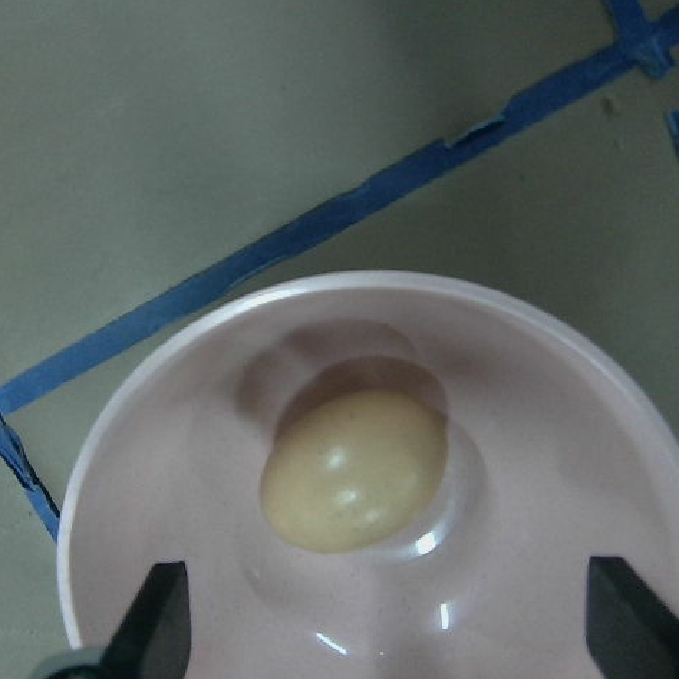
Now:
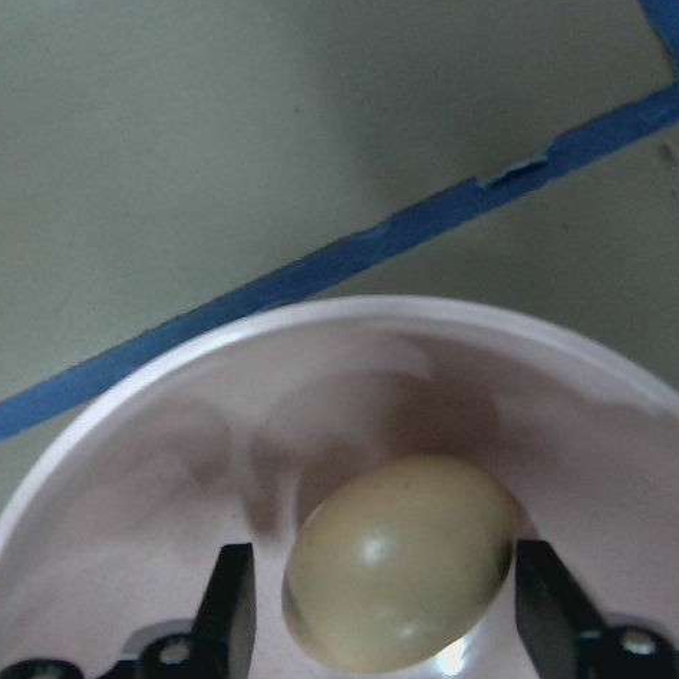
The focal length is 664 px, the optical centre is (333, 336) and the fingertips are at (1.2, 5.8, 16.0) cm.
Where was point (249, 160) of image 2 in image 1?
[245, 135]
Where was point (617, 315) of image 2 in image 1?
[569, 252]
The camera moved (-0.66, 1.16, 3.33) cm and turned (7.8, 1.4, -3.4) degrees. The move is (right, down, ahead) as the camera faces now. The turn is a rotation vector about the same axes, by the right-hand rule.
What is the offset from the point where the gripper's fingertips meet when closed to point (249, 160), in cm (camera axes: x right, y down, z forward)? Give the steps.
Match in image 1: (245, 135)
Lens distortion: small
Without the rotation = (245, 135) rotated by (-7.8, -1.4, 3.4) degrees = (241, 225)
Disparity in y = 225 - 160 = 65 px
Pixels from centre = 225 - 336 = -111 px
Depth = (focal length * move down - pixels from centre * move ahead) / disparity = (664 * 1.16 - (-111) * 3.33) / 65 = (770.24 - (-369.63)) / 65 = 1139.87 / 65 = 17.5 cm
Right of the camera = (x - centre x) * depth / focal length = (249 - 333) * 17.5 / 664 = -2.2 cm
Down from the camera = (y - centre y) * depth / focal length = (160 - 336) * 17.5 / 664 = -4.6 cm
From the fingertips = (right, down, depth) - fingertips = (-2.2, -4.6, 17.5) - (1.2, 5.8, 16.0) = (-3.4, -10.4, 1.5) cm
Between the fingers? no
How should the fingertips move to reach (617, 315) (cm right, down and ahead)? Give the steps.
Match in image 1: (569, 252)
Lens distortion: small
Without the rotation = (569, 252) rotated by (-7.8, -1.4, 3.4) degrees = (551, 357)
Disparity in x = 551 - 617 = -66 px
Pixels from centre = 551 - 333 = 218 px
Depth = (focal length * move right - pixels from centre * move ahead) / disparity = (664 * (-0.66) - 218 * 3.33) / (-66) = (-438.24 - 725.94) / (-66) = -1164.18 / (-66) = 17.6 cm
Right of the camera = (x - centre x) * depth / focal length = (617 - 333) * 17.6 / 664 = 7.5 cm
Down from the camera = (y - centre y) * depth / focal length = (315 - 336) * 17.6 / 664 = -0.6 cm
From the fingertips = (right, down, depth) - fingertips = (7.5, -0.6, 17.6) - (1.2, 5.8, 16.0) = (6.3, -6.4, 1.6) cm
Between the fingers? no
